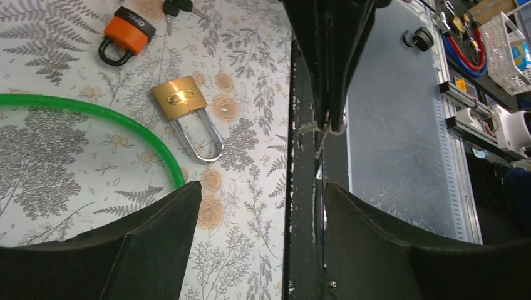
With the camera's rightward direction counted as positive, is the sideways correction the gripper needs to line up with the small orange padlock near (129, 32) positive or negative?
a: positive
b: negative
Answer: b: negative
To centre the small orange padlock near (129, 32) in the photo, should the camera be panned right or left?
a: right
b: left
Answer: b: left
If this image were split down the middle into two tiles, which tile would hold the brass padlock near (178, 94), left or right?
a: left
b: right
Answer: a: left
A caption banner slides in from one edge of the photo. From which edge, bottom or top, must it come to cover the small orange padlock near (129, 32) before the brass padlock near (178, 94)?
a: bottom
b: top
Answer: b: top
